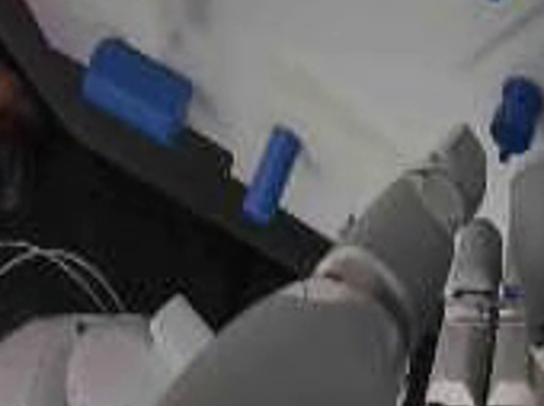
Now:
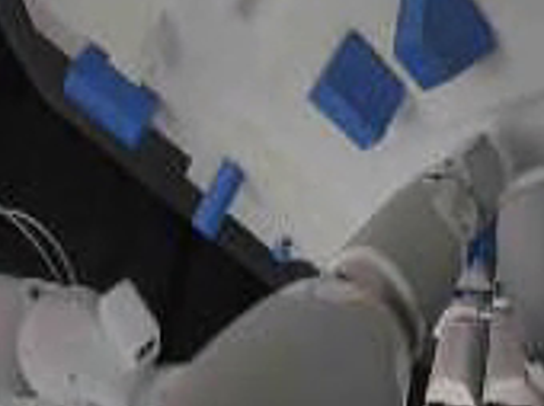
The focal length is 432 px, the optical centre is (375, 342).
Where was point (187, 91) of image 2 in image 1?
[221, 51]
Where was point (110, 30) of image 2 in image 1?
[124, 1]
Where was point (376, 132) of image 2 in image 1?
out of view
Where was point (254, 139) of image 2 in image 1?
[309, 87]
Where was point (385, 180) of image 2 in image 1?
[488, 95]
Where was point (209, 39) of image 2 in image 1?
out of view
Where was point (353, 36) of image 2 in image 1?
out of view
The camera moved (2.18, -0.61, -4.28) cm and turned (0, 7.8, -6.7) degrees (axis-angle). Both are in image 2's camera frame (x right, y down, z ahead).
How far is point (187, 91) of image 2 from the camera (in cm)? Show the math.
Match in image 1: (221, 51)
Lens distortion: too large to triangulate
Depth: about 21.1 cm
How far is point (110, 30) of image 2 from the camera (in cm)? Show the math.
Match in image 1: (124, 1)
Lens distortion: too large to triangulate
Depth: about 16.2 cm
